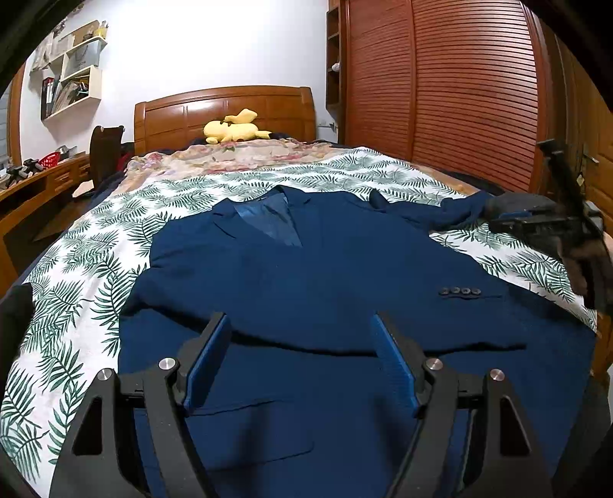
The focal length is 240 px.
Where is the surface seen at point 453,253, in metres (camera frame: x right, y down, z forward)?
(0.234, -0.007, 0.311)

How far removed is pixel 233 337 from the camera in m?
0.200

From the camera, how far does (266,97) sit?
1.535 meters

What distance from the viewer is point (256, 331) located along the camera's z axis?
7.92 inches

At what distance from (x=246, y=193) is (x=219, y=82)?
1533 mm

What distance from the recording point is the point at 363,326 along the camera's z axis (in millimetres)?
207

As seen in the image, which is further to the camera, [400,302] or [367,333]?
[400,302]

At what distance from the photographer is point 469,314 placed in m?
0.198

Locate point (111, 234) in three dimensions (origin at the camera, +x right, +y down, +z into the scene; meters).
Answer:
(-0.417, -0.052, 0.398)

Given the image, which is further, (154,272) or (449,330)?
(154,272)

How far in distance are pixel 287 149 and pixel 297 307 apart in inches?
51.99

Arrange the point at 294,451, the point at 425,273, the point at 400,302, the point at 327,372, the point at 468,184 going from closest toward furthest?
the point at 294,451
the point at 327,372
the point at 400,302
the point at 425,273
the point at 468,184

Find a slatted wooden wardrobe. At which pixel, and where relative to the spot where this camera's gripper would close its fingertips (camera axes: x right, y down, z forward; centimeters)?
(460, 84), offset (66.6, -75.6, 48.3)

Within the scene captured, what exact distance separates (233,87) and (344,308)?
1.902m

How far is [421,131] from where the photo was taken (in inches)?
36.22

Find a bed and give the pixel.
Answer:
(69, 268)

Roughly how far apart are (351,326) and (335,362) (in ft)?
0.145

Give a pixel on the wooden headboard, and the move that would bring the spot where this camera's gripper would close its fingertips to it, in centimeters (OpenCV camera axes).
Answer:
[226,111], offset (-55.3, -112.3, 133.2)

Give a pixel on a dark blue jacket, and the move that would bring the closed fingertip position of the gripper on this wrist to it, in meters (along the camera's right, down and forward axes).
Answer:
(307, 261), offset (0.008, -0.030, 0.177)

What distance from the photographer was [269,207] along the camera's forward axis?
18.65 inches

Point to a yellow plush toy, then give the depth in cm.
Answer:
(234, 130), 138.4 cm

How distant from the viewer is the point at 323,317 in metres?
0.220
